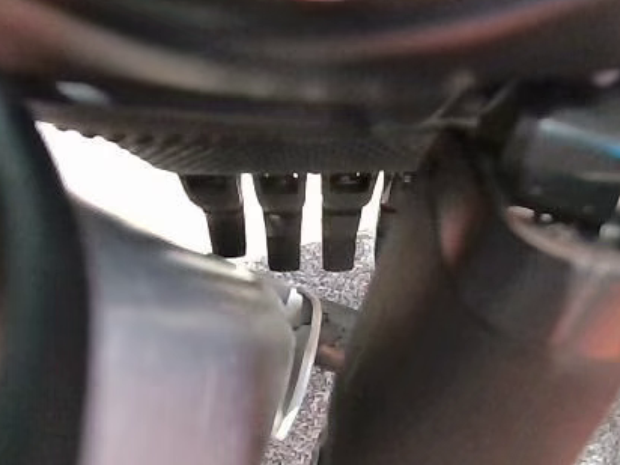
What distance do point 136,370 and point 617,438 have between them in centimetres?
60.2

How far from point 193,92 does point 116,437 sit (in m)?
0.052

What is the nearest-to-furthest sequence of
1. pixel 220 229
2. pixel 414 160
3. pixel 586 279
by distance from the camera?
pixel 586 279, pixel 414 160, pixel 220 229

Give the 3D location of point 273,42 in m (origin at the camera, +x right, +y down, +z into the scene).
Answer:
(-0.004, -0.023, 0.059)

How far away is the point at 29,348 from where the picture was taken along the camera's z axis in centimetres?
6.0

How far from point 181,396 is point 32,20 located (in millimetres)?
59

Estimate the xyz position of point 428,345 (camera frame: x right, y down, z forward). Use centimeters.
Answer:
(1.7, 1.7, 6.5)

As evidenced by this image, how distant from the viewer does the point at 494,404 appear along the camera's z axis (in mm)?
63

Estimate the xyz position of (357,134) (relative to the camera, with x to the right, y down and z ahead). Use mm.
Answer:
(7, -14, 68)

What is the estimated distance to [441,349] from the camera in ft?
0.210

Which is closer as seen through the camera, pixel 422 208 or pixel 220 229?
pixel 422 208

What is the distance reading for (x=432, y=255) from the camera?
63mm

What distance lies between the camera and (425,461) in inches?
2.74

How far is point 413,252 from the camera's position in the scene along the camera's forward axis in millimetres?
68

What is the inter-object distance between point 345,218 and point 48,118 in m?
0.088

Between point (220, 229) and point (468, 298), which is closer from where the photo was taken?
point (468, 298)

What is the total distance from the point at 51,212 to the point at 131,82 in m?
0.021

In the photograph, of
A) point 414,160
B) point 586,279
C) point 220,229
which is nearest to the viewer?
point 586,279

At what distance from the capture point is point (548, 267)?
0.055m

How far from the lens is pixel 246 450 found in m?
0.097

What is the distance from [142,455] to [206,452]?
0.66 inches

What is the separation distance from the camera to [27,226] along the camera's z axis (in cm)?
6.3
